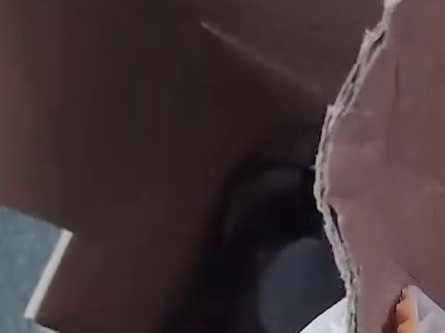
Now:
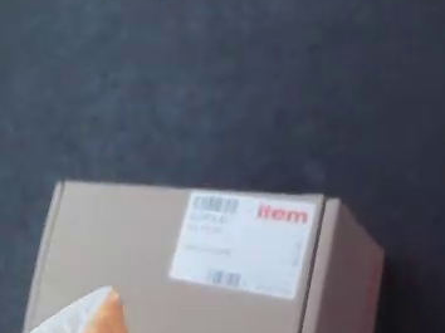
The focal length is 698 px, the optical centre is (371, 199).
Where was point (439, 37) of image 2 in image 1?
out of view
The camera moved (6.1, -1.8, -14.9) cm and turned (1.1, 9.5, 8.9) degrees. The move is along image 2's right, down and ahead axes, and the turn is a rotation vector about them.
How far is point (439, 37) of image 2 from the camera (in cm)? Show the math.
In image 1: out of view, so can't triangulate
Depth by eye ≈ 44.4 cm
